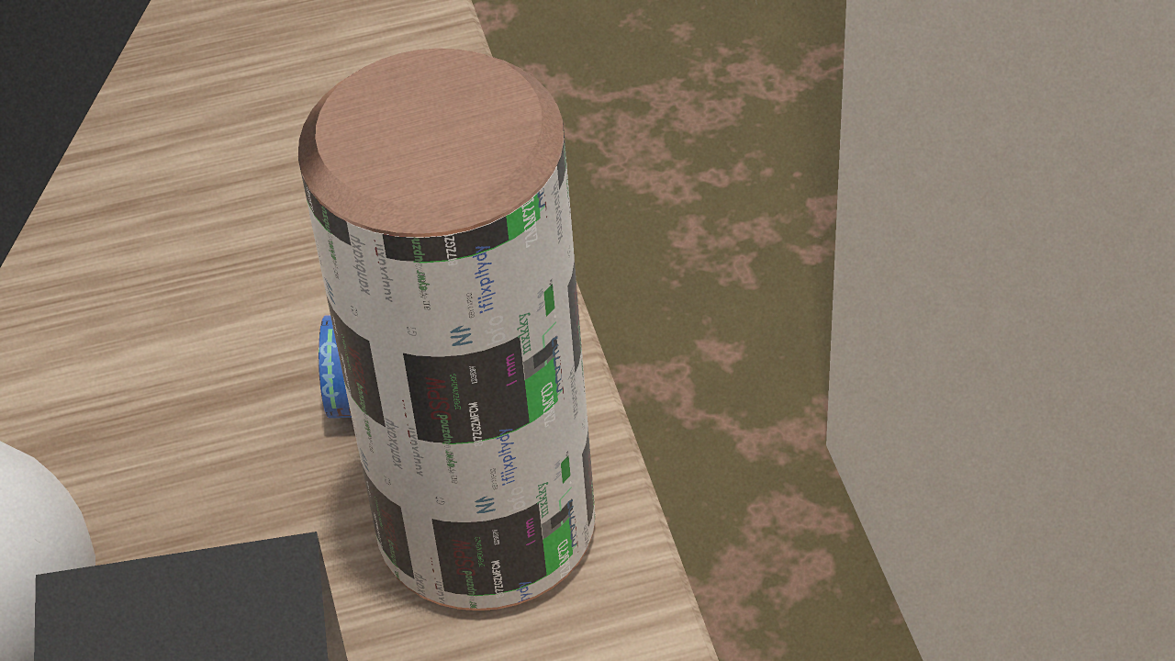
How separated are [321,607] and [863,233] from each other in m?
1.00

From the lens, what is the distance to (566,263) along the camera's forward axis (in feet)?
1.49

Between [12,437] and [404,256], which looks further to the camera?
[12,437]

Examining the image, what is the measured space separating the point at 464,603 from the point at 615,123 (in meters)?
1.40

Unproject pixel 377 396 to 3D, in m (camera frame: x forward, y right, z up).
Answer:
(0.464, -0.044, -0.014)

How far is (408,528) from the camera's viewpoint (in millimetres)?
497

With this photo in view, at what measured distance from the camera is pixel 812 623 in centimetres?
153.6

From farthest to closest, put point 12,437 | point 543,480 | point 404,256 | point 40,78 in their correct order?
1. point 40,78
2. point 12,437
3. point 543,480
4. point 404,256

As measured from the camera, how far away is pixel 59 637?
44.3 cm

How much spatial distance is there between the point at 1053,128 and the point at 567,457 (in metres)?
0.61

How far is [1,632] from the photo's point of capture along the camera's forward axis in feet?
1.53

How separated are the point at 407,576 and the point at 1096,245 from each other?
58.9 centimetres

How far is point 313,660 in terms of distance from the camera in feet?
1.43

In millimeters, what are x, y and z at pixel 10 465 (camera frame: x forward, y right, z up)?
(481, -126, -30)

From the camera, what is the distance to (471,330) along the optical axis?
0.44 meters

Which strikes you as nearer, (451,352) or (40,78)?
(451,352)

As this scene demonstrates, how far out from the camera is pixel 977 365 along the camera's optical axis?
1241 mm

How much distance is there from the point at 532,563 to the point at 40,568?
0.11 meters

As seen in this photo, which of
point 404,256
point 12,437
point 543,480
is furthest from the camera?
point 12,437

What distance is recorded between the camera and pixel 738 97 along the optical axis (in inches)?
74.84

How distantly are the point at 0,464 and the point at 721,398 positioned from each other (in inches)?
48.00

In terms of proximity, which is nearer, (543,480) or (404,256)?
(404,256)

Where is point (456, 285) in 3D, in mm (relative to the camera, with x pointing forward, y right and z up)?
(431, -26, 9)
